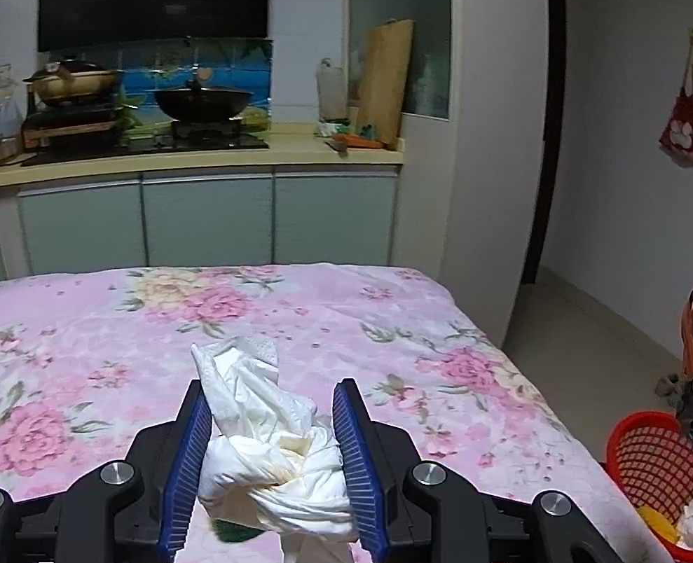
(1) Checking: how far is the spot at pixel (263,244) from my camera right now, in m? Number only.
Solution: 1.22
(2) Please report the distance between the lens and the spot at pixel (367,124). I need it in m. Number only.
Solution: 1.35
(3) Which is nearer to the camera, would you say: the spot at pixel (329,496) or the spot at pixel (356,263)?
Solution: spot at pixel (329,496)
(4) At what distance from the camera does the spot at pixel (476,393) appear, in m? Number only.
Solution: 0.38
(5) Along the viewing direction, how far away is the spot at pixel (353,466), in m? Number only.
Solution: 0.09
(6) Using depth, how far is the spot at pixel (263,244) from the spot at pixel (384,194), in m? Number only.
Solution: 0.39
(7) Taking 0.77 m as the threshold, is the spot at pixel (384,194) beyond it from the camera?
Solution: yep
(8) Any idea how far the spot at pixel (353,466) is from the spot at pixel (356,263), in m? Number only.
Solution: 1.27
